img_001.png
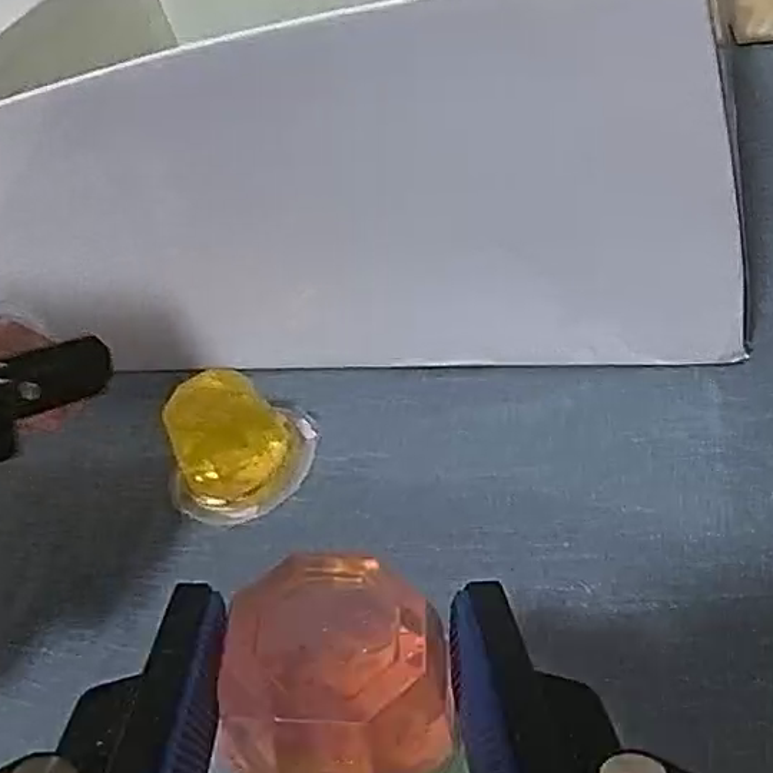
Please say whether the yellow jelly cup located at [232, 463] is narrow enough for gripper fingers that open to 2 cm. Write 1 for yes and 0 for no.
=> 0
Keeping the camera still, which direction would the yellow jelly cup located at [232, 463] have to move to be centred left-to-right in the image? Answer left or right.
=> right
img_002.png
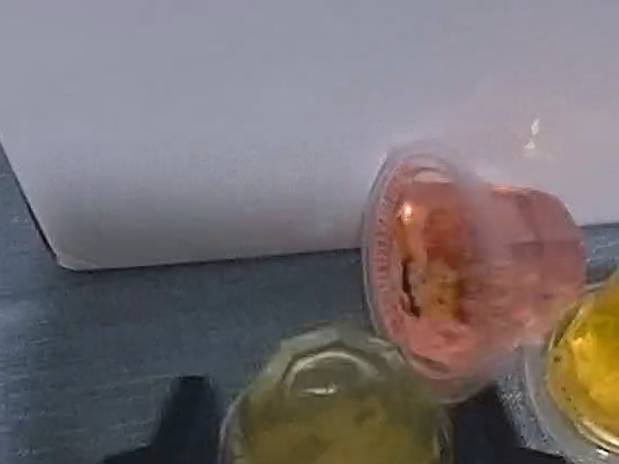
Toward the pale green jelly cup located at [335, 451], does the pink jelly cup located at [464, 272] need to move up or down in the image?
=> down
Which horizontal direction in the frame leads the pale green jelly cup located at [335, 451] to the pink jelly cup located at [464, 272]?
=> right
